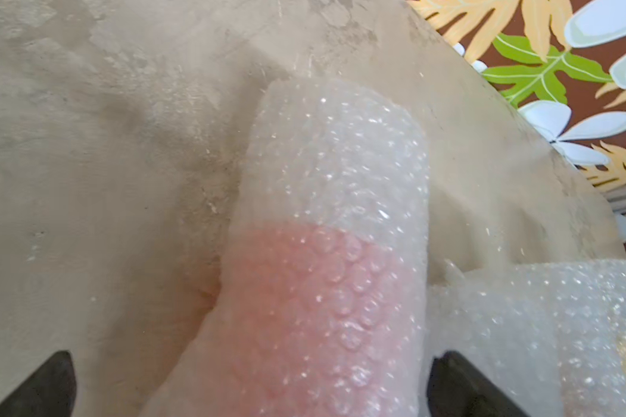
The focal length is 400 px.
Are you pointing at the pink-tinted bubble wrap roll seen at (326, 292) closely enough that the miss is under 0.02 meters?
No.

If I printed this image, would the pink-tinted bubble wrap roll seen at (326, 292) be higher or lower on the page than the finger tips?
Higher.

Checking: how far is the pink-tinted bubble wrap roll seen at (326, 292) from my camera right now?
Roughly 0.144 meters.

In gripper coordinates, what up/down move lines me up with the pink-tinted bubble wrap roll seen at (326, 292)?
Down by 0.020 meters.

